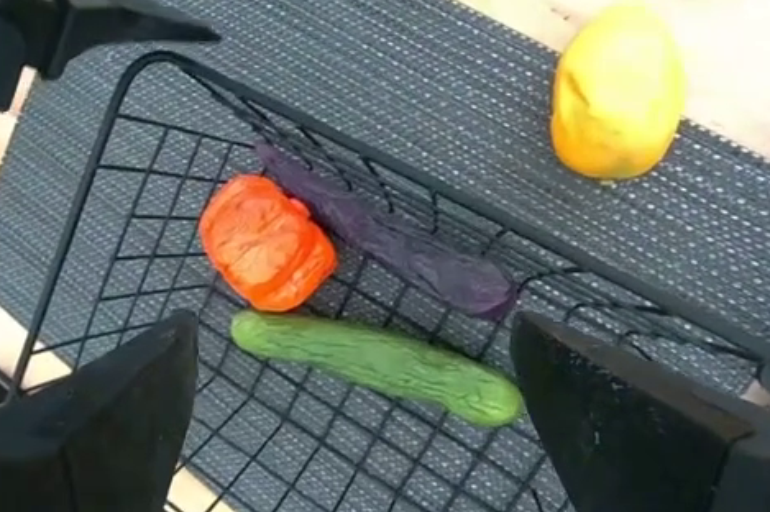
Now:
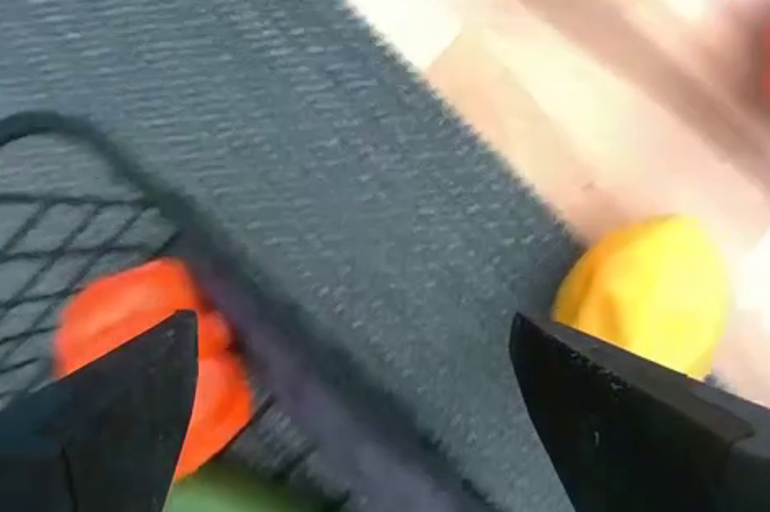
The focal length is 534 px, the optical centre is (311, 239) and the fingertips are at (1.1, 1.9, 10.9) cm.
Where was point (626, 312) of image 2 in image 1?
[584, 83]
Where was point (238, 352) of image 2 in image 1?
[315, 221]
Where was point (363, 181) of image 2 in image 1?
[395, 66]
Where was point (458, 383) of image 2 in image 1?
[501, 200]
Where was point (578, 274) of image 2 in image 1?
[556, 77]
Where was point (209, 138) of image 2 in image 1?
[283, 67]
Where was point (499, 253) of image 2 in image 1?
[508, 89]
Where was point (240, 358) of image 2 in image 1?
[317, 225]
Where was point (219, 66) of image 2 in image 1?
[281, 21]
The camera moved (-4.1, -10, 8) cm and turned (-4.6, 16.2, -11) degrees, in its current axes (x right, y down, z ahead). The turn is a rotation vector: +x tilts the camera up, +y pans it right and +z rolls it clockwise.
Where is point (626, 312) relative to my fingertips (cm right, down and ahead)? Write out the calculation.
Match in image 1: (584, 83)
Lens distortion: small
Corrected for the turn = (584, 83) rotated by (4.6, -16.2, 11) degrees = (444, 91)
Shift in y = 91 - 312 = -221 px
Pixels from centre = 91 - 239 = -148 px
Depth = (focal length · move down - pixels from centre · move ahead) / shift = (534 · (-10) - (-148) · 8) / (-221) = (-5340 - (-1184)) / (-221) = -4156 / (-221) = 18.8 cm
Right of the camera = (x - centre x) · depth / focal length = (626 - 311) · 18.8 / 534 = 11.1 cm
Down from the camera = (y - centre y) · depth / focal length = (312 - 239) · 18.8 / 534 = 2.6 cm
From the fingertips = (right, down, depth) - fingertips = (11.1, 2.6, 18.8) - (1.1, 1.9, 10.9) = (10.0, 0.7, 7.9) cm
Is that point where the fingertips would close? no
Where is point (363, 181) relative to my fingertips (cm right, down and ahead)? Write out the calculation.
Match in image 1: (395, 66)
Lens distortion: small
Corrected for the turn = (395, 66) rotated by (4.6, -16.2, 11) degrees = (280, 25)
Shift in y = 25 - 181 = -156 px
Pixels from centre = 25 - 239 = -214 px
Depth = (focal length · move down - pixels from centre · move ahead) / shift = (534 · (-10) - (-214) · 8) / (-156) = (-5340 - (-1712)) / (-156) = -3628 / (-156) = 23.3 cm
Right of the camera = (x - centre x) · depth / focal length = (363 - 311) · 23.3 / 534 = 2.3 cm
Down from the camera = (y - centre y) · depth / focal length = (181 - 239) · 23.3 / 534 = -2.5 cm
From the fingertips = (right, down, depth) - fingertips = (2.3, -2.5, 23.3) - (1.1, 1.9, 10.9) = (1.2, -4.4, 12.4) cm
Is that point where the fingertips would close? no
